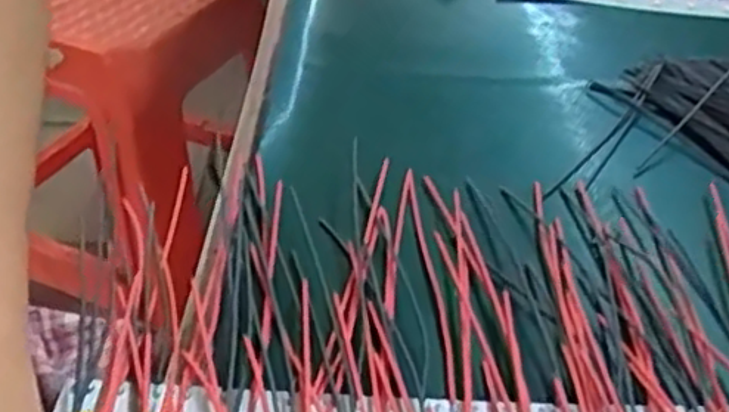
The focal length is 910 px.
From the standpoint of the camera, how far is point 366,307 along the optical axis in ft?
0.97

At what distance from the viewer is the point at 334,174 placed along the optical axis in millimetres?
351

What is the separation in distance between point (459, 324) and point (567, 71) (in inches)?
7.34

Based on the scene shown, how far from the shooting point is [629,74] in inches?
16.83

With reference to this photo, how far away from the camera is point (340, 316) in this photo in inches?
11.38

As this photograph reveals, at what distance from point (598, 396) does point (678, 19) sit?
28.8cm

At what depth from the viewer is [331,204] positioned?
33.7 cm

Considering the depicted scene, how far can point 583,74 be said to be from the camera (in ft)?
1.41

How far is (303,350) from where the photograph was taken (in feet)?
0.92

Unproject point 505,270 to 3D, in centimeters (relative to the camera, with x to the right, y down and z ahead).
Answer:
(4.9, 2.3, 31.7)

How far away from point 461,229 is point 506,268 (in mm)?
24

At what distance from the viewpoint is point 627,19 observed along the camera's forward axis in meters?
0.49

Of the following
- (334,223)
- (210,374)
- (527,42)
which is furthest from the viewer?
(527,42)

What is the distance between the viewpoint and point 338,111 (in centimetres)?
39.9

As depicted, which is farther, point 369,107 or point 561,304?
point 369,107

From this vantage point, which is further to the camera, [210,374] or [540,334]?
[540,334]

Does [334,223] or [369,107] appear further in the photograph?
[369,107]

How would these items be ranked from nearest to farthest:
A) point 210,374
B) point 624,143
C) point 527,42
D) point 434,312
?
point 210,374 → point 434,312 → point 624,143 → point 527,42

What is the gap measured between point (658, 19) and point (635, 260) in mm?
219

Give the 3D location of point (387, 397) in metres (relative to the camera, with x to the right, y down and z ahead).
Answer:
(0.007, 0.056, 0.270)

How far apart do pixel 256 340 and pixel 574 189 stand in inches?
5.73

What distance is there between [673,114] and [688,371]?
158mm

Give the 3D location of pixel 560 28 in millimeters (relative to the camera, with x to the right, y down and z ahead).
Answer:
(102, -93, 470)
